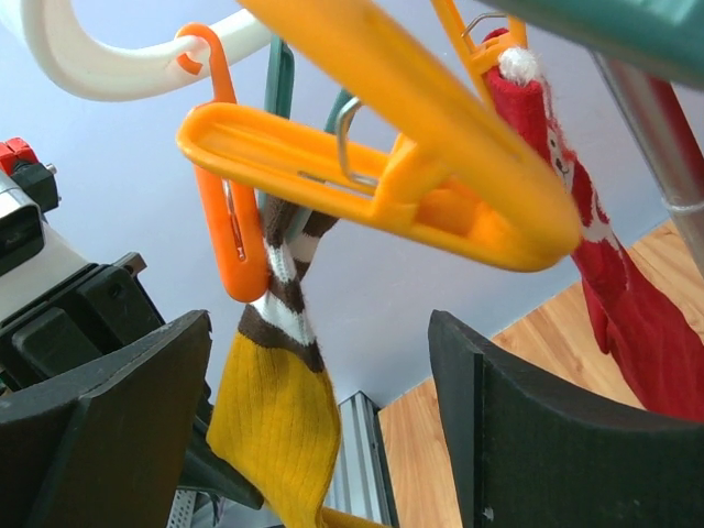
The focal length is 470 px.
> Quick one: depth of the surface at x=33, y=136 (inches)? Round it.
20 in
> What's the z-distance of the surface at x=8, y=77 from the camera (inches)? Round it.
19 in
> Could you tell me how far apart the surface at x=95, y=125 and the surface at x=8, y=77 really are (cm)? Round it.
9 cm
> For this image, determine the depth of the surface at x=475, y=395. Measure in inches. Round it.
4 in
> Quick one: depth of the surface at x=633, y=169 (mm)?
591 mm
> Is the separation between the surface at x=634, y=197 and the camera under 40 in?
Yes
